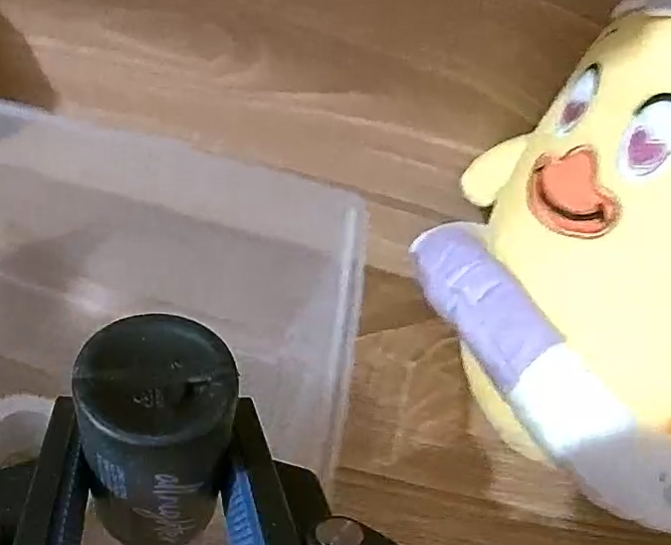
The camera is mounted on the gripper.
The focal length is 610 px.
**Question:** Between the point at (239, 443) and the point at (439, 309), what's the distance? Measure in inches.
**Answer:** 4.6

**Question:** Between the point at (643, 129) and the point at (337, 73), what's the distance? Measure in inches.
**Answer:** 6.1

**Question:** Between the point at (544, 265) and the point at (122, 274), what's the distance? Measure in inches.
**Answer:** 6.0

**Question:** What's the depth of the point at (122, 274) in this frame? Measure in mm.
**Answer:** 227

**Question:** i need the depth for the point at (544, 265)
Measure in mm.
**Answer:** 189

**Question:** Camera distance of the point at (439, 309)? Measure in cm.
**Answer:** 20.2

